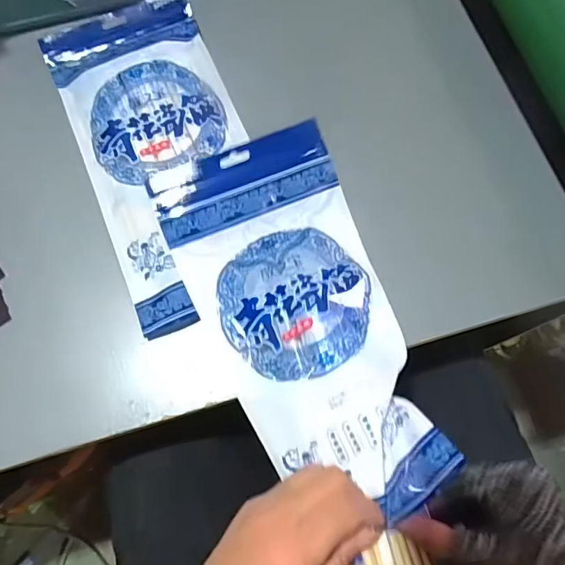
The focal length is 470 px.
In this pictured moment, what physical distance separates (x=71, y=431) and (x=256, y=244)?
0.214 metres

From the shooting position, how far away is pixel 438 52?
46.9 cm

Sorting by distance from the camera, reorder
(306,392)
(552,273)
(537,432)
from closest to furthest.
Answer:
(306,392)
(552,273)
(537,432)

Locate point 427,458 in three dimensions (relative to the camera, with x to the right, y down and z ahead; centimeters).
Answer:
(9.8, 11.9, 31.8)

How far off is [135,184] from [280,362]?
197 mm

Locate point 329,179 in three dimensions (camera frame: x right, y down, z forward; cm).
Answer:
(3.9, -8.6, 39.4)

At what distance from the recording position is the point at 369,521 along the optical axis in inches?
11.06

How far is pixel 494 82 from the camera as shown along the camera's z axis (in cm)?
44.4

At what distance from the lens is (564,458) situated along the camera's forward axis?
0.870m

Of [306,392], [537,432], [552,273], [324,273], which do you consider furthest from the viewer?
[537,432]

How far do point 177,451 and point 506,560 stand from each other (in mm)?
269

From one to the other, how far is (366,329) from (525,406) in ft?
2.384

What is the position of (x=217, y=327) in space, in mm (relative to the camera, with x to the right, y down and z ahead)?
(-51, 35, 367)

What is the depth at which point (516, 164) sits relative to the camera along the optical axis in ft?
1.431

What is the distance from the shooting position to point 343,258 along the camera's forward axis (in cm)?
37.9

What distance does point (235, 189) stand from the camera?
1.262 ft

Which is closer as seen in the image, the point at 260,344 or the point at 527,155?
the point at 260,344

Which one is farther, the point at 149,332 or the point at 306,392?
the point at 149,332

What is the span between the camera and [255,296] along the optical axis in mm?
365

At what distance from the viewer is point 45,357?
386mm

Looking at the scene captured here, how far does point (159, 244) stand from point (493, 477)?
29.3cm

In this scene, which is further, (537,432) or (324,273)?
(537,432)

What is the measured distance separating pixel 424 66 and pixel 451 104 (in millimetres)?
51
